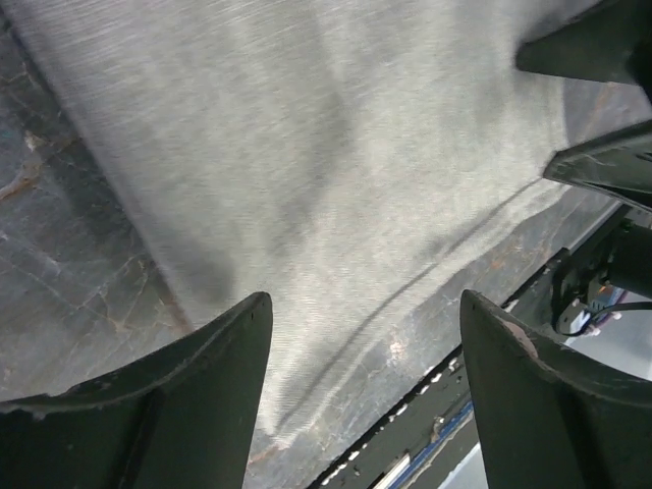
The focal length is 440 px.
For the spot at column 526, row 352 versus the spot at column 419, row 186, the deeper object is the spot at column 419, row 186.
For the spot at column 549, row 306 versus the spot at column 234, row 414, the deeper object is the spot at column 549, row 306.
For the spot at column 467, row 425 versus the spot at column 472, row 360, the deeper object is the spot at column 467, row 425.
The camera depth at the spot at column 365, row 128 is 18.8 cm.
The segment joining the spot at column 365, row 128 and the spot at column 234, row 414 has a length of 12.6 cm.
In the real scene, the spot at column 526, row 352 and the spot at column 419, row 186 are separated by 14.1 cm, point to point.
